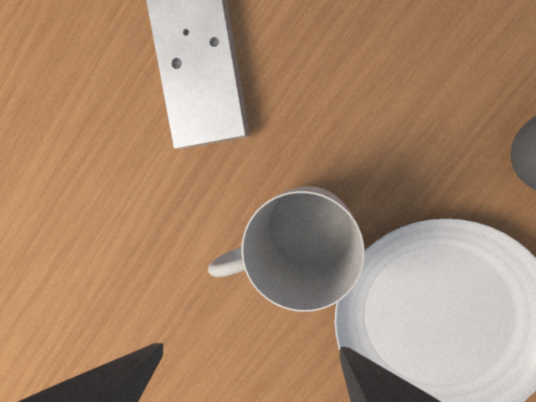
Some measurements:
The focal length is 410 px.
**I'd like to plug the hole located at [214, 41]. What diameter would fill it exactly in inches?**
0.3

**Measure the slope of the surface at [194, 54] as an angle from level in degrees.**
0

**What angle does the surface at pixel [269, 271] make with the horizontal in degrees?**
88

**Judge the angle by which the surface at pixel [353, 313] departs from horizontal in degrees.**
24

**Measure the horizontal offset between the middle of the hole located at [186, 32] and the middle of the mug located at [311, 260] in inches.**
8.0

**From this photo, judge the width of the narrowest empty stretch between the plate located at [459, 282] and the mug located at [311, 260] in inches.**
0.3

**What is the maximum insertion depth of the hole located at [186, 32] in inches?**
0.3

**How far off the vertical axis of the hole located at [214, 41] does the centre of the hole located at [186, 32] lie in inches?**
1.1

